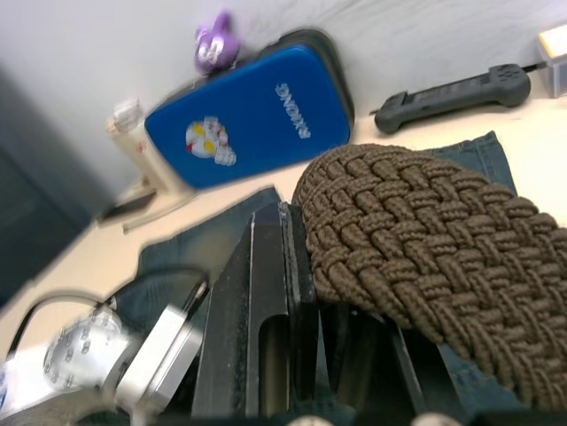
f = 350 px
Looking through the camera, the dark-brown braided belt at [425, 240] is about 6 centimeters away.
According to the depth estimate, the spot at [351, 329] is 6 centimeters from the camera.
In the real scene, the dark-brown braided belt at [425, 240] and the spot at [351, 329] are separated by 2 centimeters, point to point.
